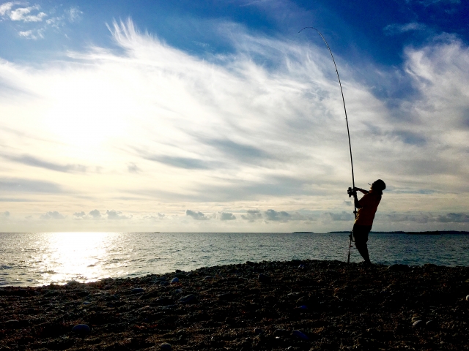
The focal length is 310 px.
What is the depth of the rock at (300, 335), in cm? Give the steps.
Opposite edges: (291, 333), (308, 337)
Physical size ≈ 33.0 cm
Apparent size = √((308 − 291)² + (337 − 333)²) = 17 px
Distance from the camera = focal length × physical size ÷ apparent size = 310 × 33.0 ÷ 17 = 601.8 cm
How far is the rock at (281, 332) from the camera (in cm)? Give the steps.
Opposite edges: (273, 332), (290, 332)
Physical size ≈ 33.0 cm
Apparent size = 290 − 273 = 17 px
Distance from the camera = focal length × physical size ÷ apparent size = 310 × 33.0 ÷ 17 = 601.8 cm
